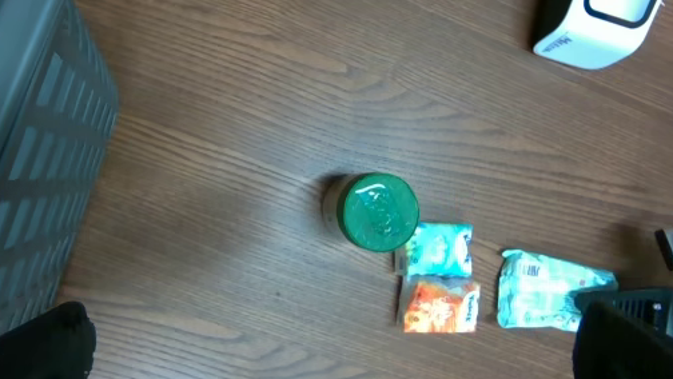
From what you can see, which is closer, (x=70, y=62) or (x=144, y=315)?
(x=70, y=62)

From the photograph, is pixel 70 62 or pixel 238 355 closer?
pixel 70 62

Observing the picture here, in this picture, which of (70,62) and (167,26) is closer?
(70,62)

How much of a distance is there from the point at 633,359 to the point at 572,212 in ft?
1.53

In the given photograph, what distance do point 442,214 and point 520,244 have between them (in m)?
0.10

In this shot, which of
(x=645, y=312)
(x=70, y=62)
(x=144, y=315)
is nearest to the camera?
(x=70, y=62)

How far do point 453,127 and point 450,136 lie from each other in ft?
0.03

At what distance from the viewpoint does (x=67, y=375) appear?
0.08 m

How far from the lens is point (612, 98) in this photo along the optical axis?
510 mm

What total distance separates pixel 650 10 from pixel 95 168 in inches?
21.23

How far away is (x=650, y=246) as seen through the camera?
520 mm

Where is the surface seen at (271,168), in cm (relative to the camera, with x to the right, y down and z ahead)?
(-6.4, -2.0, 42.1)

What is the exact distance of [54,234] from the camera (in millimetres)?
280

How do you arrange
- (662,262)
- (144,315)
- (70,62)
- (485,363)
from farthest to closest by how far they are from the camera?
1. (662,262)
2. (485,363)
3. (144,315)
4. (70,62)

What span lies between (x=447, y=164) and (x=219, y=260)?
0.25m

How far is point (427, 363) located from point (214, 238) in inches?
9.97

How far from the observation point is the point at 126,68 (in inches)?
15.35

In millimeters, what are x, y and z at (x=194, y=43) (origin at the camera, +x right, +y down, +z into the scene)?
(-137, -141, 404)

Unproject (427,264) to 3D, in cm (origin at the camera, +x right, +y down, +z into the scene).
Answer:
(8.6, 7.2, 42.5)

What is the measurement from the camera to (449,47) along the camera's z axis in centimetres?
46.5

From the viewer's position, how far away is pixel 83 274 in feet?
1.25

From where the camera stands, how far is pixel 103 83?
287mm

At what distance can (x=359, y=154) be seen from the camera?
1.450 ft
